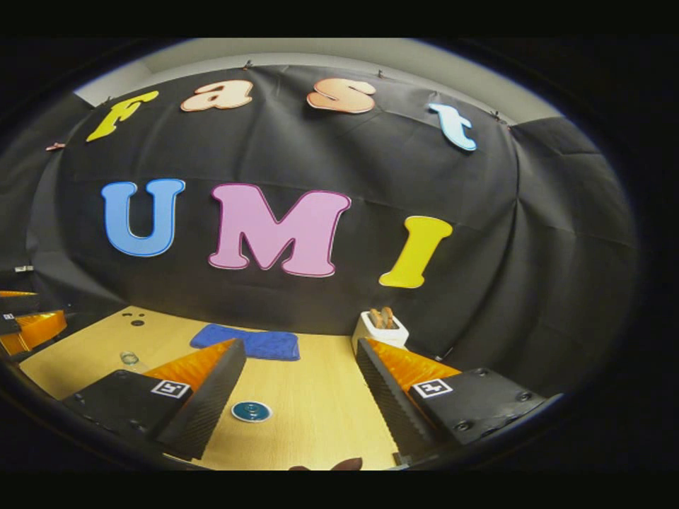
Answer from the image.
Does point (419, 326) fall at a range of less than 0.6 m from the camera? nope
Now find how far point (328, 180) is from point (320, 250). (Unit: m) 0.229 m
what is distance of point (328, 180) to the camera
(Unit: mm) 547 mm
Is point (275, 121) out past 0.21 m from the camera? yep
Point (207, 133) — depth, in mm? 410 mm
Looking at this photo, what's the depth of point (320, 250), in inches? 24.5 in
